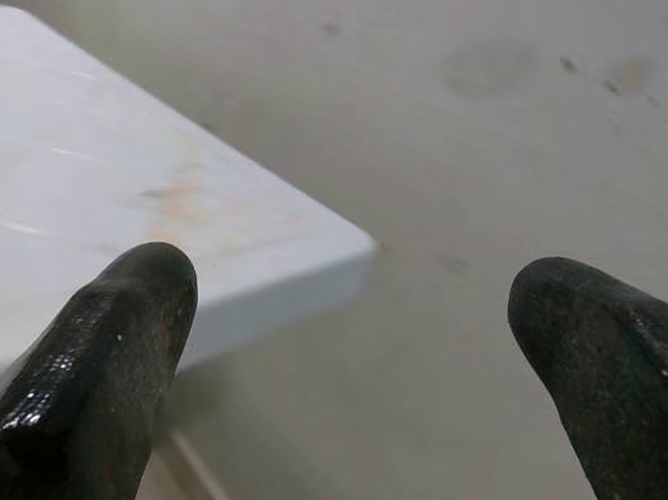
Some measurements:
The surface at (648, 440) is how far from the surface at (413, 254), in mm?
373 millimeters
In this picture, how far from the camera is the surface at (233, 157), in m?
0.425 meters
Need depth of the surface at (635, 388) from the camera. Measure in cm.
7.0 centimeters
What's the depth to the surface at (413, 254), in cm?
43.9 centimeters
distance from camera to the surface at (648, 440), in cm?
6.8 centimeters
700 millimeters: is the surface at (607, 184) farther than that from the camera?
no
